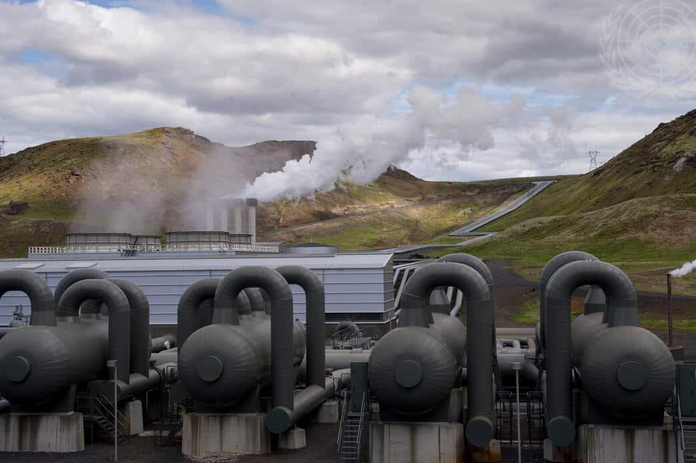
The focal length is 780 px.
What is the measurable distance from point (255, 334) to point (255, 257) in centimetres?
4178

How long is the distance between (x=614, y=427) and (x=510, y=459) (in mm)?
4592

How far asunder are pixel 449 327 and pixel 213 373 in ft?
37.5

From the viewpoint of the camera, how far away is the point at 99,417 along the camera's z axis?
37166 millimetres

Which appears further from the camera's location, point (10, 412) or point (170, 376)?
point (170, 376)

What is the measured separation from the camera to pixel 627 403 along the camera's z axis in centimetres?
2986

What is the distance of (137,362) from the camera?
41.8 meters

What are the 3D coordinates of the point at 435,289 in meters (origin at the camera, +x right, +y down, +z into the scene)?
(4.52, 3.01, 40.24)

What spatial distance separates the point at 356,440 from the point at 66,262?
53.6 metres

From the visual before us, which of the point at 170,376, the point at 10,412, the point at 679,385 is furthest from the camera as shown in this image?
the point at 170,376

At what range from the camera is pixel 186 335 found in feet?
126

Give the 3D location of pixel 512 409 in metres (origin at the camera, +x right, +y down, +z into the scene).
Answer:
(8.87, 9.60, 42.04)

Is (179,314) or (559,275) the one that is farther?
(179,314)

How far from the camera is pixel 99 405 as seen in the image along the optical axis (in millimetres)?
37140

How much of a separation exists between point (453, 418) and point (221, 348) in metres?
10.7

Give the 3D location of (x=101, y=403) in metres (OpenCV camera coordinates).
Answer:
(-11.74, 8.22, 37.05)

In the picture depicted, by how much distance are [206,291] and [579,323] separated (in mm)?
18021

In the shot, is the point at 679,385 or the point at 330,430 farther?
the point at 330,430

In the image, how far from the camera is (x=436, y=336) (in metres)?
32.2

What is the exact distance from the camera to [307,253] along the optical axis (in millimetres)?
78388

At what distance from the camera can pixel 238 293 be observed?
3550 centimetres

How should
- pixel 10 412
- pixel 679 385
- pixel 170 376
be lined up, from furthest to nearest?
pixel 170 376 > pixel 10 412 > pixel 679 385

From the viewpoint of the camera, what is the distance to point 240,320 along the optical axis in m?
36.2
